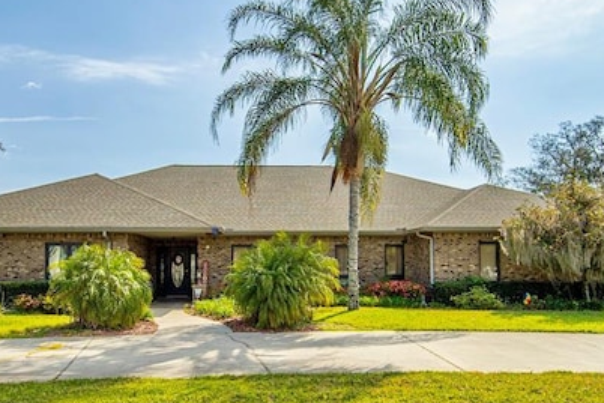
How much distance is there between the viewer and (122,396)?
5.75 meters

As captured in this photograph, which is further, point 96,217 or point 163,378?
point 96,217

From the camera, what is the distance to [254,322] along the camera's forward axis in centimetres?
1173

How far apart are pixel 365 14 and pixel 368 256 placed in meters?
9.13

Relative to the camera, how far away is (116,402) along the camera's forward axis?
18.1 ft

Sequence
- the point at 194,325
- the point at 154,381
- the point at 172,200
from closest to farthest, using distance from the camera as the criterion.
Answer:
the point at 154,381
the point at 194,325
the point at 172,200

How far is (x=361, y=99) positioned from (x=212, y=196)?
906cm

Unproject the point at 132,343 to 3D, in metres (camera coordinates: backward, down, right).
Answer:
(-9.56, 2.54, -3.02)

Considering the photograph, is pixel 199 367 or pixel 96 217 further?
pixel 96 217

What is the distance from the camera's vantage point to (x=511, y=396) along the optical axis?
6172mm

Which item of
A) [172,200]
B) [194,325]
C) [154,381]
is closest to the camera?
[154,381]

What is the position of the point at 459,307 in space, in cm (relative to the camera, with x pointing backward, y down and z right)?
(-1677, 310, 453)

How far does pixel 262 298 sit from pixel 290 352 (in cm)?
259

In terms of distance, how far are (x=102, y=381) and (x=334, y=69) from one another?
10257mm

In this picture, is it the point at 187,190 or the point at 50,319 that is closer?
the point at 50,319

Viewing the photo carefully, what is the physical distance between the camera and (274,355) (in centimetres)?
856

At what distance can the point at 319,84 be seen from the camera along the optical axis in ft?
47.6

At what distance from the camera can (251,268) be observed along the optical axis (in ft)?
38.5

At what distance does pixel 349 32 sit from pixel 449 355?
8164mm

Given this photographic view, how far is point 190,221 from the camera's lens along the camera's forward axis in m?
17.5

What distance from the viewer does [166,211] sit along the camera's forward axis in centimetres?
1811

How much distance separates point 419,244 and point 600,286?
539 cm

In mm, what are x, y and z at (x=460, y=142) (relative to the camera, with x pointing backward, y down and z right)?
(-13106, -1348, 3561)
